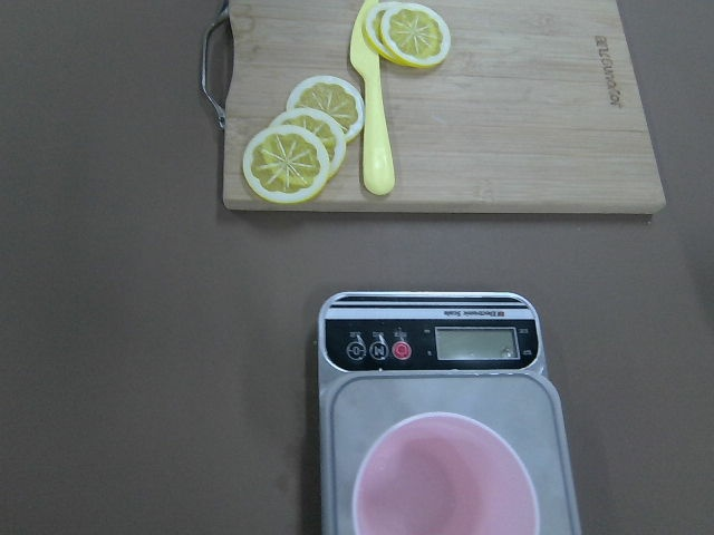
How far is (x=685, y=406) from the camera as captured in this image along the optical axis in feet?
1.185

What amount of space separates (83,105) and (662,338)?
1.493 feet

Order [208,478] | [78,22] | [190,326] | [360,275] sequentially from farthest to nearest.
[78,22]
[360,275]
[190,326]
[208,478]

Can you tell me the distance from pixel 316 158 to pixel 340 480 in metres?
0.207

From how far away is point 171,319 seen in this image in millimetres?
341

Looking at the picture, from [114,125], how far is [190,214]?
9.1 cm

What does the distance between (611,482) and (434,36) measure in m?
0.346

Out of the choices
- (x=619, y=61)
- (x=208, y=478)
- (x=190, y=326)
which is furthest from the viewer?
(x=619, y=61)

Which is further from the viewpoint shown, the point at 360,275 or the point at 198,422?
the point at 360,275

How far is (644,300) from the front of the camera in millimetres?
383

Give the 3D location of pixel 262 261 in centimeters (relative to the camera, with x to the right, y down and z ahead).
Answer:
(-6.6, -0.6, 35.9)

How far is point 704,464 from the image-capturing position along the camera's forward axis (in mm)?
350

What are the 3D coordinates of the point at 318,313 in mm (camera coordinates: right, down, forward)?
(-27, 29, 352)

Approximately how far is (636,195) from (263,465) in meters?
0.329

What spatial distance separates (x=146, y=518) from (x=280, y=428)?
3.60 inches

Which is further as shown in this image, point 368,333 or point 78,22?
point 78,22

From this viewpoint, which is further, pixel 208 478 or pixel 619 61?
pixel 619 61

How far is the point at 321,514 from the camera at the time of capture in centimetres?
28.9

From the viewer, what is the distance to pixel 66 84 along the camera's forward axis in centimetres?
38.4

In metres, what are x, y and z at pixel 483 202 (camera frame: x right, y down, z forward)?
(0.091, -0.049, 0.376)

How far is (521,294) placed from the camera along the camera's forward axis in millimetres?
373

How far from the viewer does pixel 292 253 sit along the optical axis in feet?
1.192

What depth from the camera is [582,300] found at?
1.237 ft
